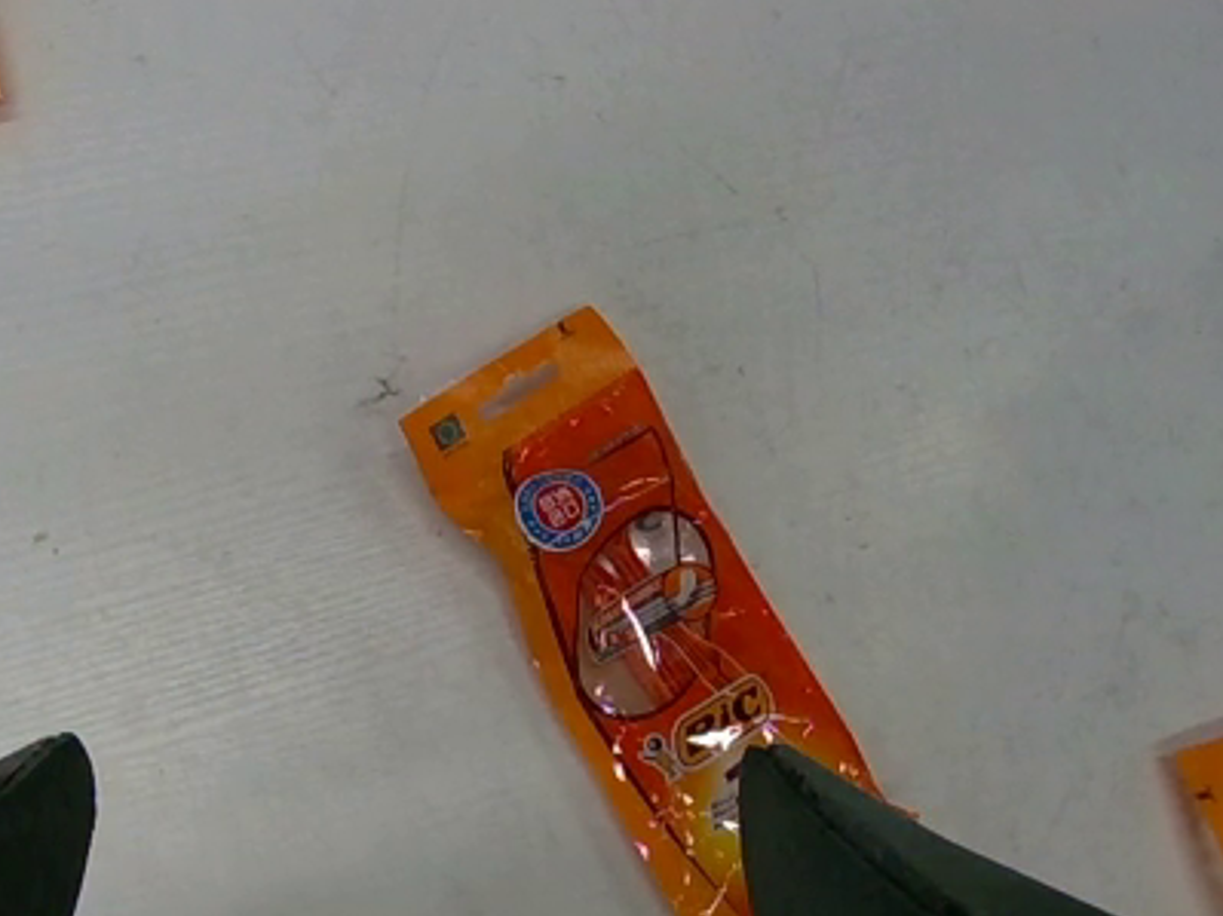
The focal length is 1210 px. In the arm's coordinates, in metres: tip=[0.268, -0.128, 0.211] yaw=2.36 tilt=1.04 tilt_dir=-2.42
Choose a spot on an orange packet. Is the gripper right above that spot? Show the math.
Orange packet: at (666, 663)
Spot straight below the gripper: (371, 782)
Offset right in the image: about 0.082 m
Offset up in the image: about 0.034 m
Image right, in the arm's axes = (cos(yaw), sin(yaw)) = (cos(2.36), sin(2.36)) = (-0.710, 0.704)
Image up, in the arm's axes = (-sin(yaw), cos(yaw)) = (-0.704, -0.710)
Move = offset right * image right + offset up * image up = 0.082 * (-0.710, 0.704) + 0.034 * (-0.704, -0.710) = (-0.082, 0.034) m
Goal = tip + move = (0.268, -0.128) + (-0.082, 0.034) = (0.186, -0.094) m
Distance to move = sqrt((-0.082)^2 + 0.034^2) = 0.089 m
Lined up (within 0.02 m)? 0.089 >= 0.02, so no
